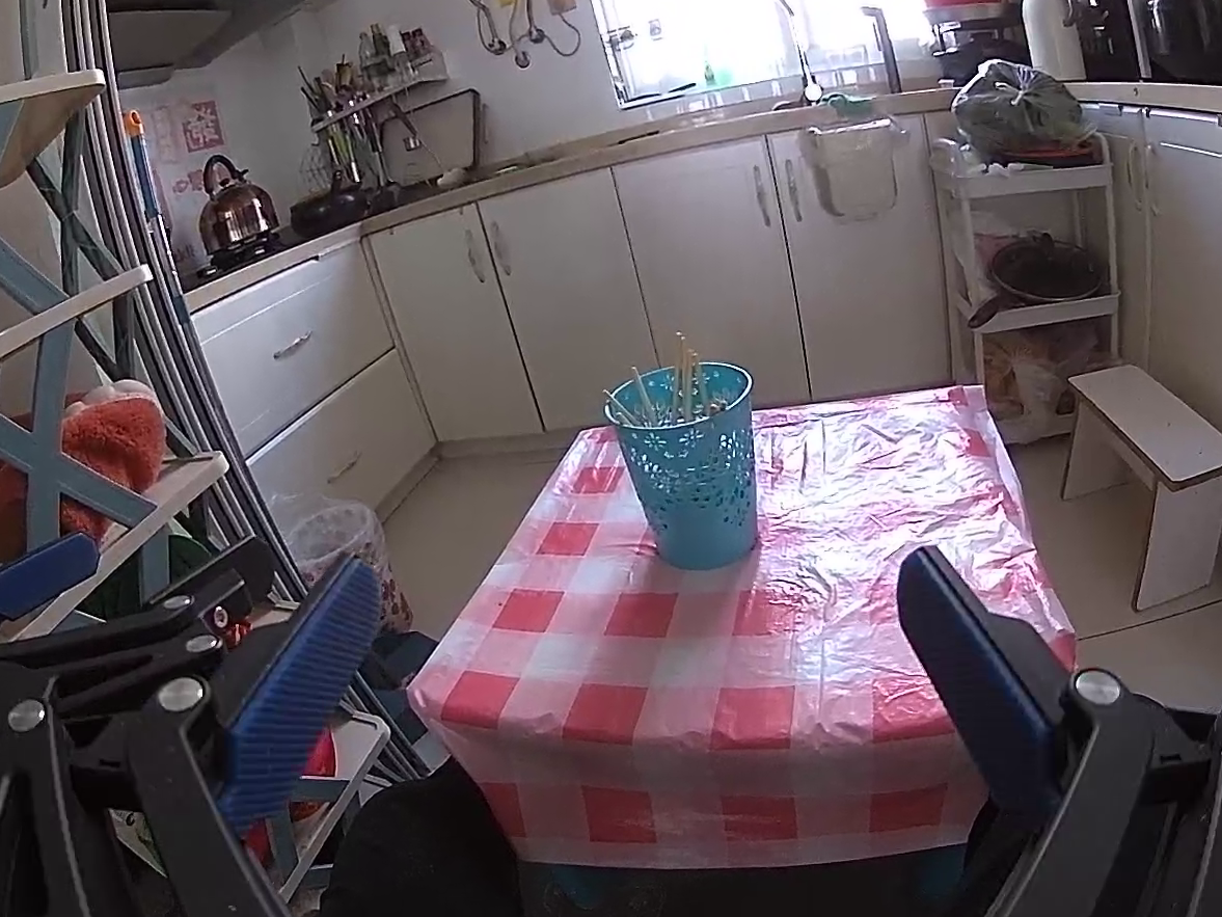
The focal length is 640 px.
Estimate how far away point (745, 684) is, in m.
0.424
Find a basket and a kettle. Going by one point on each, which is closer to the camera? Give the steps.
Basket: at (694, 474), depth ≈ 51.9 cm
Kettle: at (238, 211), depth ≈ 145.9 cm
Compare the depths: 51.9 < 145.9
Closer to the camera: basket
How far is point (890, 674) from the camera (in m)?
0.390
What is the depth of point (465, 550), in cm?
146.3
